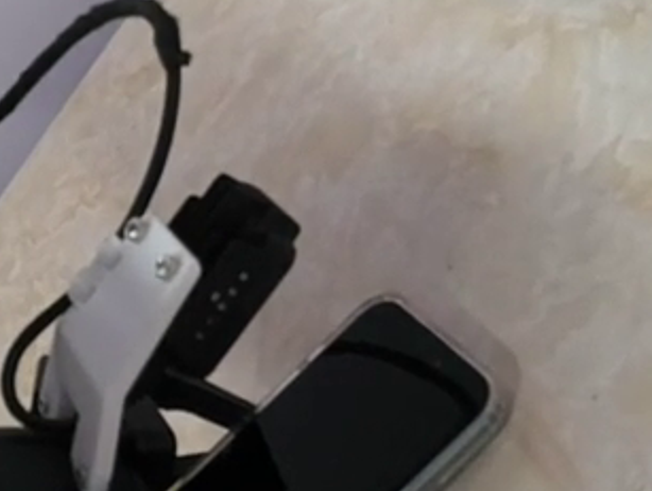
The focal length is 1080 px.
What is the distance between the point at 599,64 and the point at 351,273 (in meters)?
0.13

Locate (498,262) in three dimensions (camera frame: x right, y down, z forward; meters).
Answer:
(0.061, 0.006, 0.386)

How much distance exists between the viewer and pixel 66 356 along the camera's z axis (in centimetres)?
30.3

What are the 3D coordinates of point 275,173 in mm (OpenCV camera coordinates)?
(-24, -34, 517)

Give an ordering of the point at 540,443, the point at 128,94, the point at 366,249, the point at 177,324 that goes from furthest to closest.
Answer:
the point at 128,94 > the point at 366,249 > the point at 540,443 > the point at 177,324

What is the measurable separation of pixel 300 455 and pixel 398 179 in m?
0.14

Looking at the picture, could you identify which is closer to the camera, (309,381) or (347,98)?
(309,381)

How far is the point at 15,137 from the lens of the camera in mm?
788

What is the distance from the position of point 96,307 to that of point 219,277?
0.123 ft

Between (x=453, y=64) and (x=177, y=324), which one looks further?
(x=453, y=64)

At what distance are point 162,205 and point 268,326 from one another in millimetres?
147

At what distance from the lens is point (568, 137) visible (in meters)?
0.39

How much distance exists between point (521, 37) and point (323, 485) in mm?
203

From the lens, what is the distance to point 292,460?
1.198 feet

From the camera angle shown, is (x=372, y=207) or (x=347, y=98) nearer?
(x=372, y=207)

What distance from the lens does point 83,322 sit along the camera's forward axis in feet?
0.98

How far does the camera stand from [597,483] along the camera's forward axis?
31.1 centimetres

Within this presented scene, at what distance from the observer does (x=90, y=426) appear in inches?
11.42

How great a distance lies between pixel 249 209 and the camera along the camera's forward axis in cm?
29.5

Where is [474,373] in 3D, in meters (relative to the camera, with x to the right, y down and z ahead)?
(0.048, 0.041, 0.349)

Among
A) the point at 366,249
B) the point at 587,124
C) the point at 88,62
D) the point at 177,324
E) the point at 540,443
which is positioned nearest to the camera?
the point at 177,324

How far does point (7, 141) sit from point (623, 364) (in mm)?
576

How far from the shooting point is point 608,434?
318 millimetres
